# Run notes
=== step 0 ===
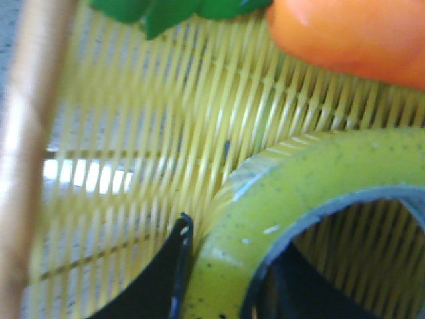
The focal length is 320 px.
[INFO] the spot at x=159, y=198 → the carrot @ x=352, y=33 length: 9.8 cm
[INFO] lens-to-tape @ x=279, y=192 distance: 7.4 cm
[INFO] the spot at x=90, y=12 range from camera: 9.9 cm
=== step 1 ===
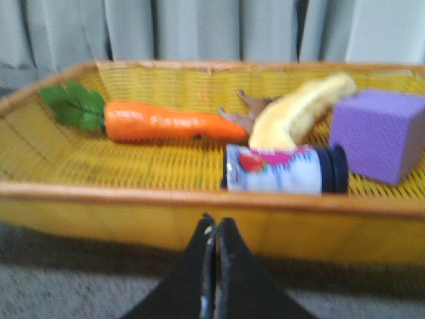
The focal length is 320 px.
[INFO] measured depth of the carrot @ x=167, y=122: 35.2 cm
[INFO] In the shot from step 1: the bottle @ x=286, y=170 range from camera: 23.0 cm
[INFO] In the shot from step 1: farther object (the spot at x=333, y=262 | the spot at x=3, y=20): The spot at x=3, y=20
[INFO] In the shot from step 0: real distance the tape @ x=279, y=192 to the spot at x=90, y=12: 7.8 cm
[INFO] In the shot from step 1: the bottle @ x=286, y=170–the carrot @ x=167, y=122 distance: 16.5 cm
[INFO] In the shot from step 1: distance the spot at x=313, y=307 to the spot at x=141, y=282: 11.2 cm
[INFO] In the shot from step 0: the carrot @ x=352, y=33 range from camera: 11.0 cm
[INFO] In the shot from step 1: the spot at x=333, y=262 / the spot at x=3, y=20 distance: 74.2 cm
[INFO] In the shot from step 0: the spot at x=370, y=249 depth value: 14.6 cm
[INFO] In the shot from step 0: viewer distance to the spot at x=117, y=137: 12.0 cm
